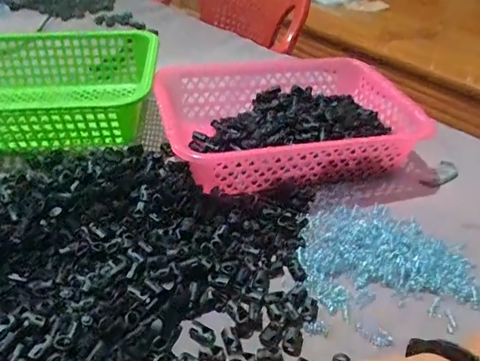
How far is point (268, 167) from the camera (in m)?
0.541
